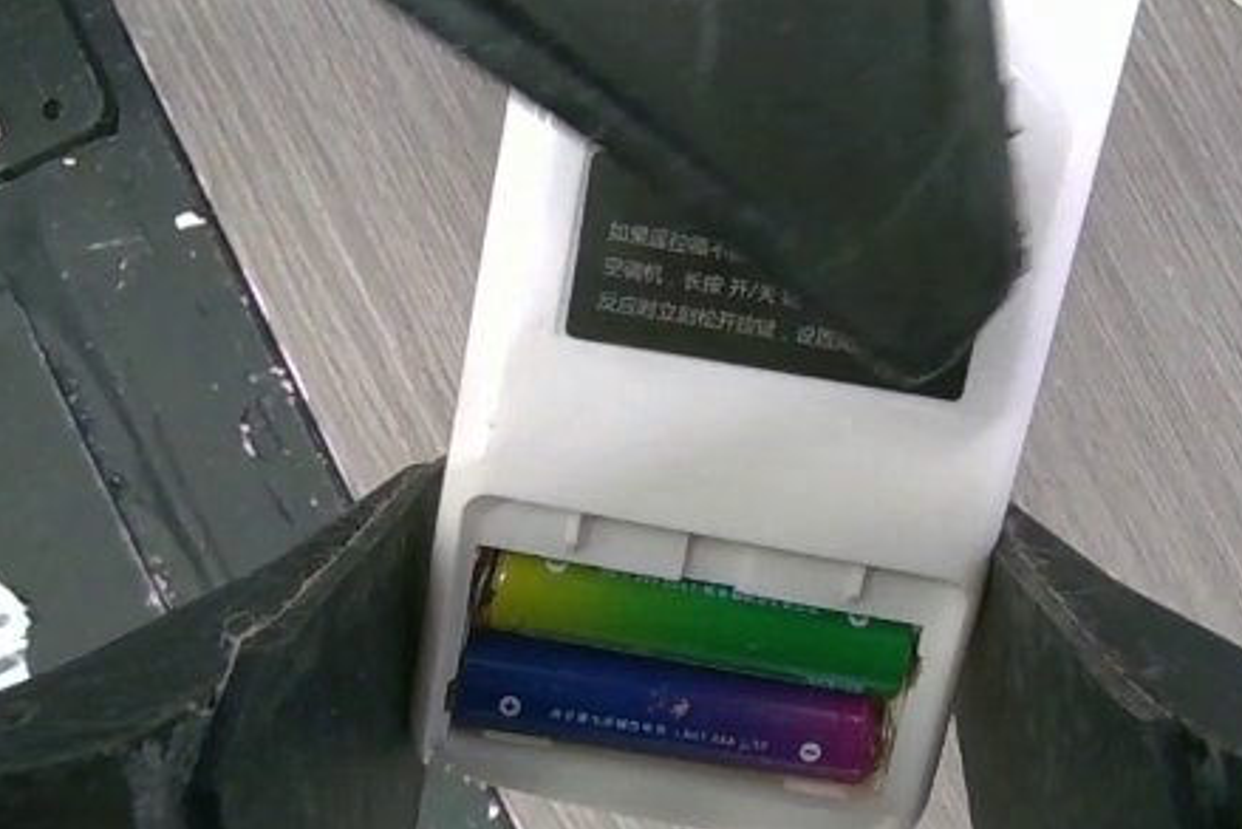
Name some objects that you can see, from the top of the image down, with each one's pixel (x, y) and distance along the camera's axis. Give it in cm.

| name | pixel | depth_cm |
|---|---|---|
| green battery | [572, 604] | 11.5 |
| blue purple battery | [507, 683] | 11.7 |

